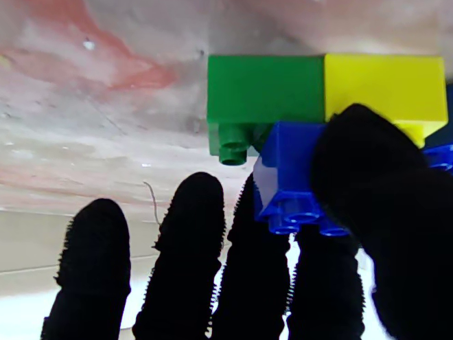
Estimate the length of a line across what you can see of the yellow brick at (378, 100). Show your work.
Actual size ~ 3.3 cm
Edge pixels: (325, 99), (445, 102)
Size in pixels = sqrt((445 - 325)**2 + (102 - 99)**2) = 120 px
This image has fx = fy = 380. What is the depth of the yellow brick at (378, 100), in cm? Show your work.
Depth = focal length * actual size / size in pixels = 380 * 3.3 / 120 = 10.4 cm
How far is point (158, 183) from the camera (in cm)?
26.1
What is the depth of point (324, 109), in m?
0.104
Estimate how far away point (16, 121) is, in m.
0.155
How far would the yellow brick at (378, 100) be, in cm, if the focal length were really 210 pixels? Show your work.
Depth = focal length * actual size / size in pixels = 210 * 3.3 / 120 = 5.8 cm
